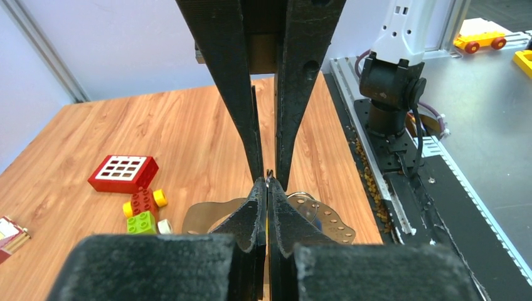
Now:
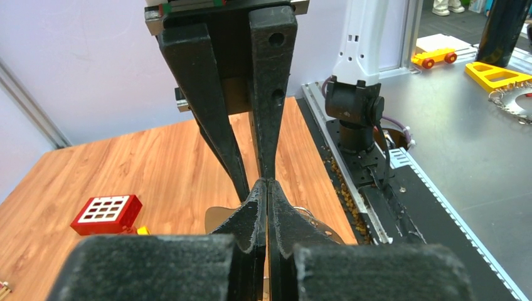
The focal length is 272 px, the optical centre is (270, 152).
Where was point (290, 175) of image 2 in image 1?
[312, 152]
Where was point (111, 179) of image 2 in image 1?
[129, 139]
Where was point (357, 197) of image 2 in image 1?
[382, 182]
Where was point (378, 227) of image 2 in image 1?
[401, 216]
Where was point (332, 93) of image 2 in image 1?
[369, 71]
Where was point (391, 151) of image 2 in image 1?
[423, 138]
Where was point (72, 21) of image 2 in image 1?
out of view
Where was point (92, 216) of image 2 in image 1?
[109, 174]
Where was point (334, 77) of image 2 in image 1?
[373, 53]
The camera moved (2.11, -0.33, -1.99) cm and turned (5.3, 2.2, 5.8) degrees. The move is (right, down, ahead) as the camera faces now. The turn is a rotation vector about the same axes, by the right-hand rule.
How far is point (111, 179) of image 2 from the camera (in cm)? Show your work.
Same point in image 1: (129, 139)
Lens distortion: small
Corrected for the turn = (129, 139) rotated by (-5.3, -2.2, -5.8) degrees = (116, 179)
Shift in x = 116 - 111 = 5 px, too small to triangulate
Depth by eye ≈ 59.4 cm
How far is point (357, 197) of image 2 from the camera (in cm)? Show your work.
Same point in image 1: (382, 182)
Lens distortion: small
Corrected for the turn = (382, 182) rotated by (-5.3, -2.2, -5.8) degrees = (375, 196)
Shift in x = 375 - 357 = 18 px
Pixels from centre = 375 - 270 = 105 px
Depth = (focal length · move right - pixels from centre · move ahead) / shift = (272 · 2.11 - 105 · (-1.99)) / 18 = (573.92 - (-208.95)) / 18 = 782.87 / 18 = 43.5 cm
